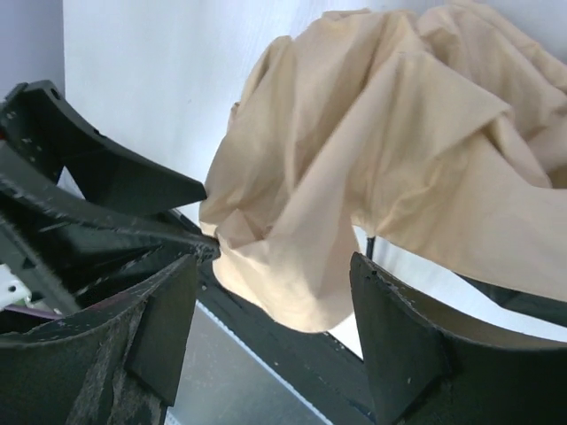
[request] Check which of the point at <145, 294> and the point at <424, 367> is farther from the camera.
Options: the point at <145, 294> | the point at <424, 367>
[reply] the point at <145, 294>
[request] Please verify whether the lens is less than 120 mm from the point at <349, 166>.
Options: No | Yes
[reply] No
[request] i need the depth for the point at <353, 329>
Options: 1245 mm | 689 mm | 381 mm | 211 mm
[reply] 381 mm
